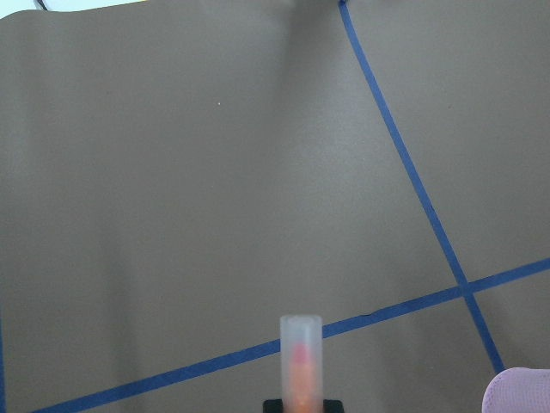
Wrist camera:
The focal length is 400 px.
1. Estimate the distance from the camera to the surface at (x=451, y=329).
about 35.5 cm
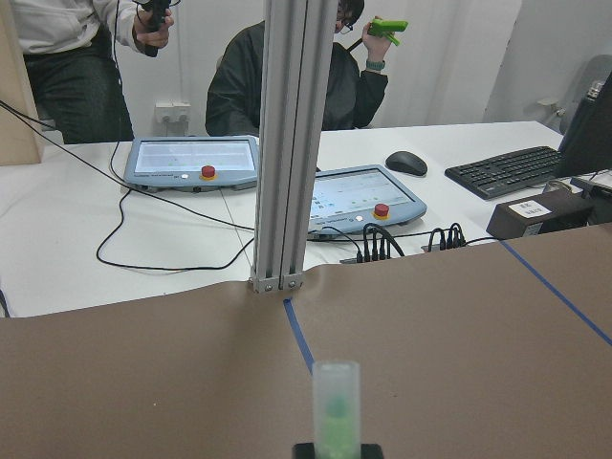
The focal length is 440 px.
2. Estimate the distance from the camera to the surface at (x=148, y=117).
about 230.3 cm
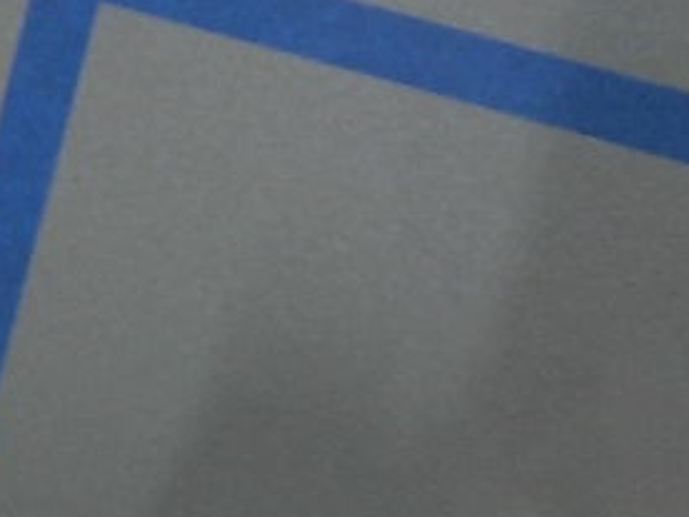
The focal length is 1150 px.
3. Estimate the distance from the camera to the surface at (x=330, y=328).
about 17.2 cm
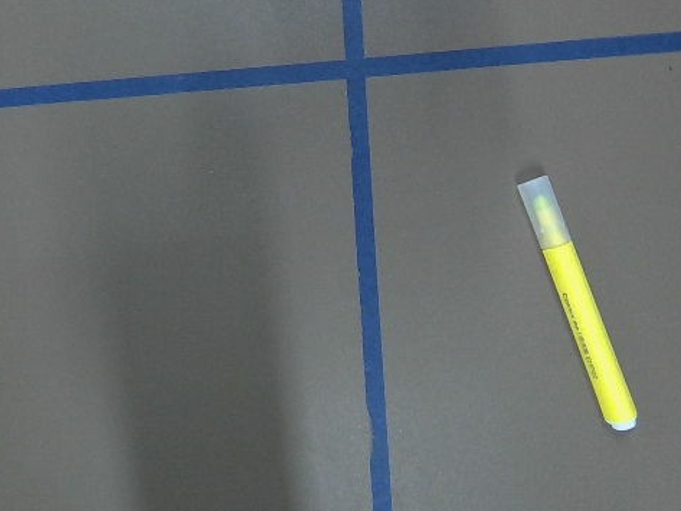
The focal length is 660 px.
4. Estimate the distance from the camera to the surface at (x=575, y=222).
about 35.2 cm
